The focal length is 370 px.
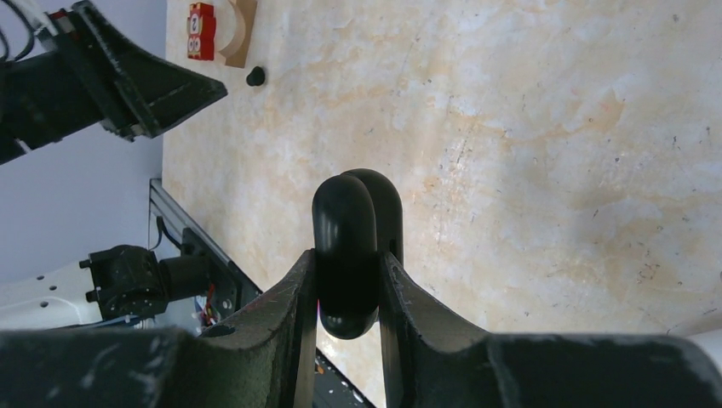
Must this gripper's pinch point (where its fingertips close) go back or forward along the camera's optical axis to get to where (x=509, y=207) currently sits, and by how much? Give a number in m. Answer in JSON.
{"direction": "forward", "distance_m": 0.076}

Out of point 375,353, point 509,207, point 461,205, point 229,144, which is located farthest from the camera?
point 229,144

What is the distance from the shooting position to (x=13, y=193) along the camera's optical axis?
60.9cm

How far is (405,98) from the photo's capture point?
0.898ft

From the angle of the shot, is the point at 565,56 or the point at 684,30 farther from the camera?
the point at 565,56

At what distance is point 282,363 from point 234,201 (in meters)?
0.455

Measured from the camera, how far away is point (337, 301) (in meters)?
0.133

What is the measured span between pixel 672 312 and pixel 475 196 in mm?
115

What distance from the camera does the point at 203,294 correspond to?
54.5 centimetres

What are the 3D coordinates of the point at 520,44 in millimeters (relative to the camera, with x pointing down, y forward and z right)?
(-94, 211, 92)

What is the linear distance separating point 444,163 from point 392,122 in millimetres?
58

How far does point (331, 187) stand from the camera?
5.26 inches

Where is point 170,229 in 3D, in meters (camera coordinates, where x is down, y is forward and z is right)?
(0.043, 0.672, -0.349)

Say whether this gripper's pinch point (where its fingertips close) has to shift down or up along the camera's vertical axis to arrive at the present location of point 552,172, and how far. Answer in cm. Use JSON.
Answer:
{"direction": "up", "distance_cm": 4.0}

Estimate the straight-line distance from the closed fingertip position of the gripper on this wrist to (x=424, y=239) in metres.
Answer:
0.134

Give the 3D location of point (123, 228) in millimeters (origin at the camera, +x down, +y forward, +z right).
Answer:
(44, 748, -488)

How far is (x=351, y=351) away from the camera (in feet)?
1.132

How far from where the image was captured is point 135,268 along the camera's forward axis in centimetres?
46.4

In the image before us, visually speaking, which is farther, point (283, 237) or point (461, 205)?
point (283, 237)

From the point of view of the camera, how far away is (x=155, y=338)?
33 millimetres

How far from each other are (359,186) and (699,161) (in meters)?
0.154

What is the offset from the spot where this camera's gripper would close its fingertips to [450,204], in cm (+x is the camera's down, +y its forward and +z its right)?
(-2.2, 10.6, 6.6)

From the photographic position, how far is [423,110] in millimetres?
264

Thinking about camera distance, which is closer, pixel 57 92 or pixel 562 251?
pixel 562 251

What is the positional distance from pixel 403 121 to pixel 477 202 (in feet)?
0.276

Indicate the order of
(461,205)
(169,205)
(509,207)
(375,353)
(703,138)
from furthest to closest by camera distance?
(169,205), (375,353), (461,205), (509,207), (703,138)

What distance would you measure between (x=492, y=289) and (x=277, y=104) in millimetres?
286
